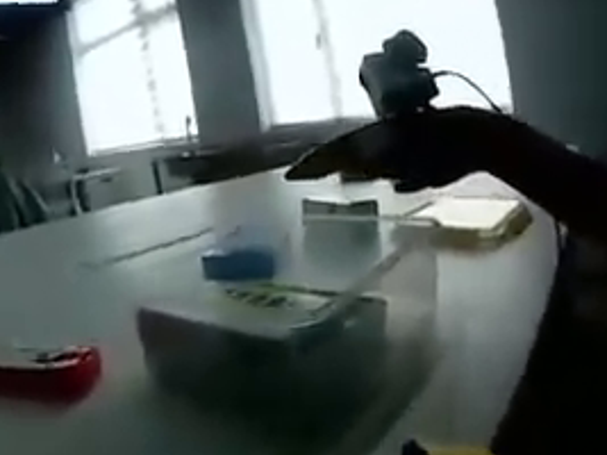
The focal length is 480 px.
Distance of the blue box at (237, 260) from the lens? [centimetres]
53.6 centimetres
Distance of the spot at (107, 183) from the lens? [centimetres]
362.6 centimetres
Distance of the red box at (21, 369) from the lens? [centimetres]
28.4 centimetres
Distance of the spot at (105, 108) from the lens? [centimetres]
435.4 centimetres
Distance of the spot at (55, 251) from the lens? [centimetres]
77.7 centimetres
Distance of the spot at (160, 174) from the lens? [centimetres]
360.6 centimetres
